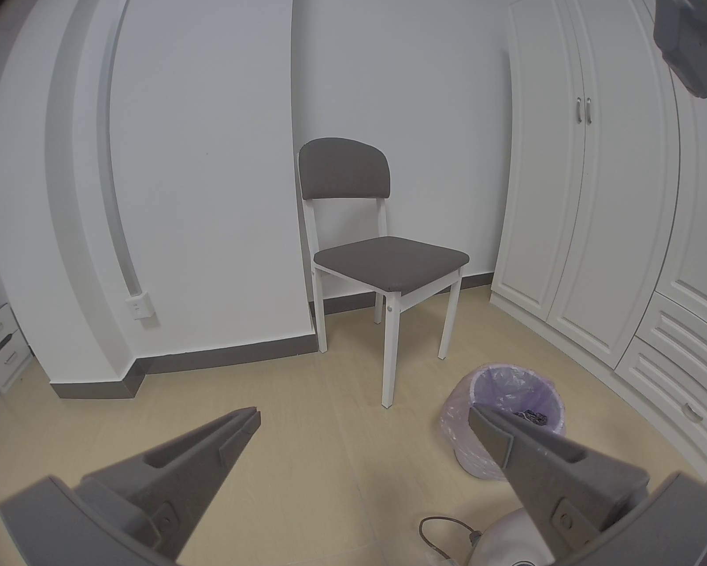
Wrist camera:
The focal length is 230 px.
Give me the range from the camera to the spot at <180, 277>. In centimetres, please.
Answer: around 67.8 centimetres
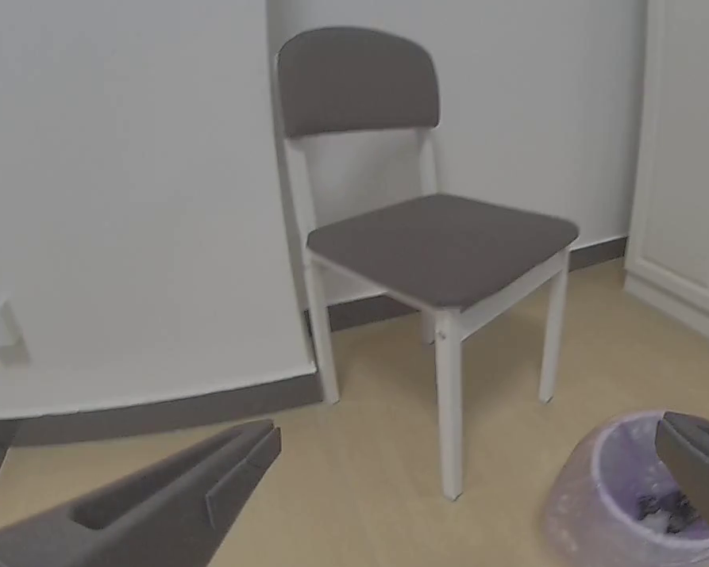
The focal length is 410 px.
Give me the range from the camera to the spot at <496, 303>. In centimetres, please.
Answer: around 58.4 centimetres
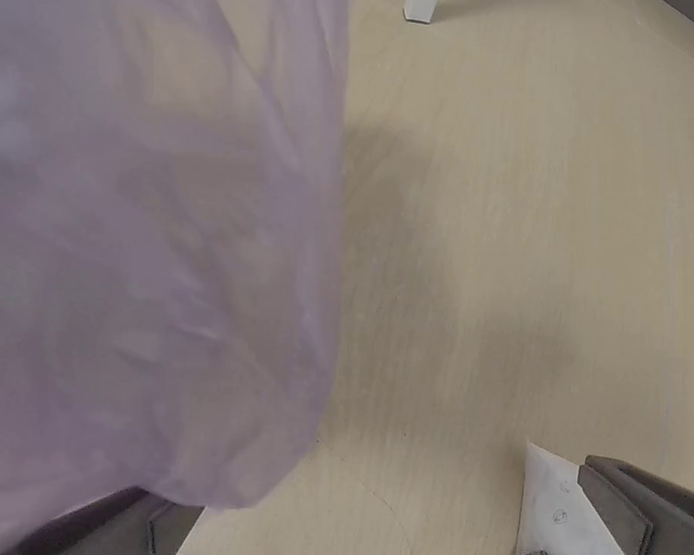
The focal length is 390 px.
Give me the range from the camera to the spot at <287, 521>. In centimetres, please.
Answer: around 20.8 centimetres
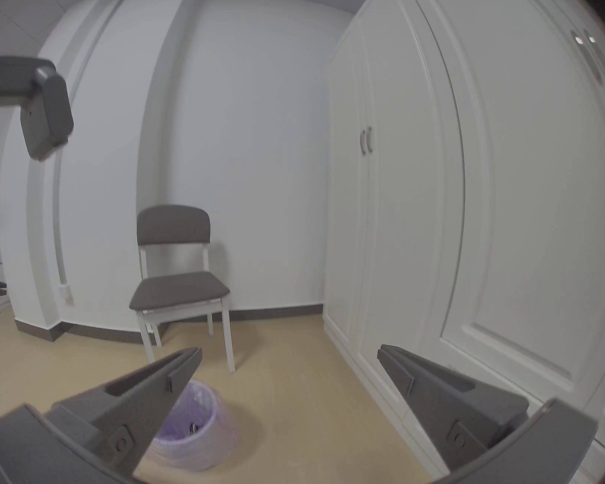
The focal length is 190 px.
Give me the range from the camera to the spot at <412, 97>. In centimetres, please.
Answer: around 46.3 centimetres
